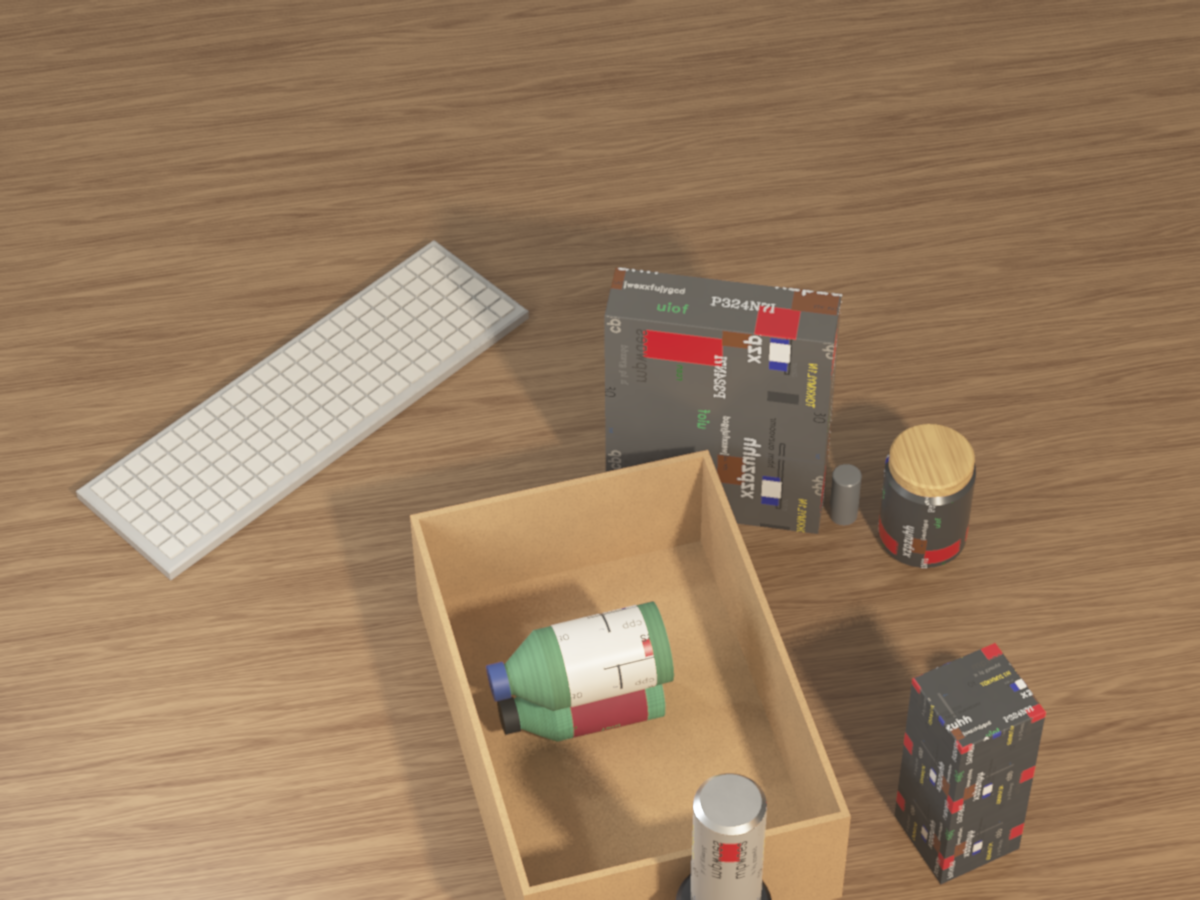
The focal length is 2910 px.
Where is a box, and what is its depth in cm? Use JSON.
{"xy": [725, 387], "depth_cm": 243.8}
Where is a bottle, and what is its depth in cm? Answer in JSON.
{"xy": [587, 659], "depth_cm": 233.2}
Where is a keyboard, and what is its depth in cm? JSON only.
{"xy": [300, 409], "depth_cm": 264.3}
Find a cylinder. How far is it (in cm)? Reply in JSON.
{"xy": [845, 494], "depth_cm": 254.1}
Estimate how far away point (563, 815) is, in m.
2.382
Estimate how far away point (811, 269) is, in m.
2.773
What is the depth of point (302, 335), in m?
2.705
